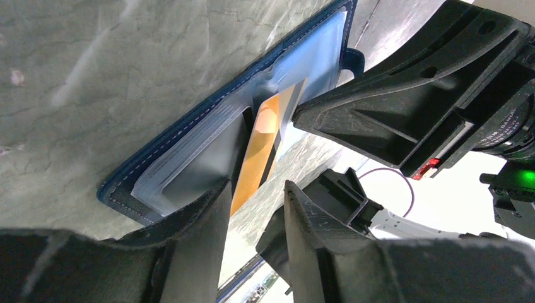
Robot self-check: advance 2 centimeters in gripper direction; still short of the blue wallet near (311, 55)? Yes.
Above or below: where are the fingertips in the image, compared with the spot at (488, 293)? Above.
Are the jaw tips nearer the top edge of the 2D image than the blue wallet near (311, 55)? No.
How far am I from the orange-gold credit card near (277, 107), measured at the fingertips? 4.4 centimeters.
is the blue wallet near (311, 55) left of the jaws No.
